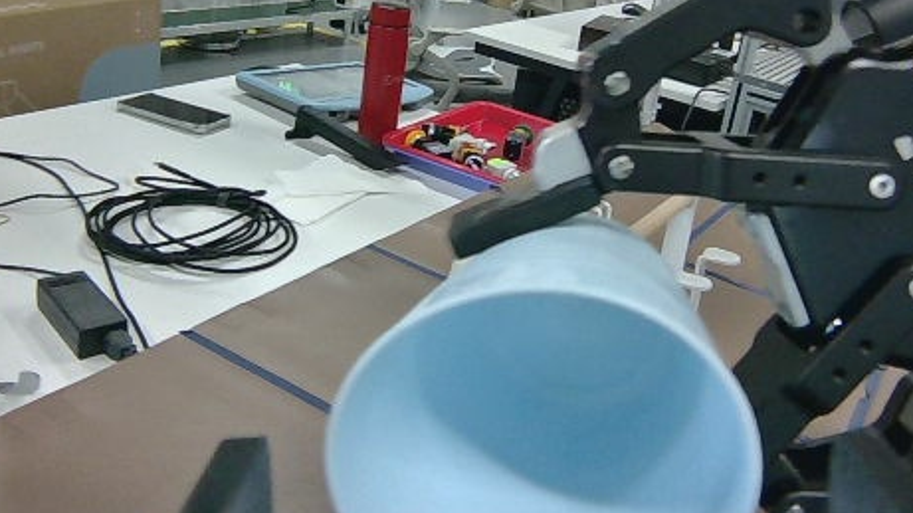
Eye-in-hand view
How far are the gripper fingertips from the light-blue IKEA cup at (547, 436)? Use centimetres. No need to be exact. 9 cm
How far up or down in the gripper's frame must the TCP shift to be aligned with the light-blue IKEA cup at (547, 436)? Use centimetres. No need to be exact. down: 3 cm
